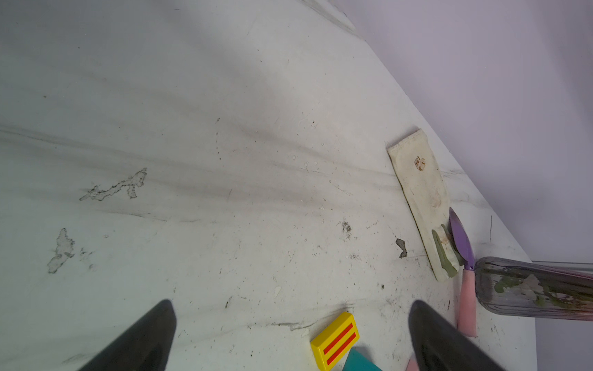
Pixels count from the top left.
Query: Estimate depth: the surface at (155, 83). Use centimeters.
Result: 21.7 centimeters
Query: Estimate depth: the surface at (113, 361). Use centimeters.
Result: 6.5 centimeters
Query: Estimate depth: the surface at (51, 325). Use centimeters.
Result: 15.6 centimeters
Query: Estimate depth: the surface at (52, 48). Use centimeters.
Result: 18.0 centimeters
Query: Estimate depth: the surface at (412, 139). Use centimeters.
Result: 42.8 centimeters
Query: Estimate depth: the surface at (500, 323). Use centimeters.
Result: 51.9 centimeters
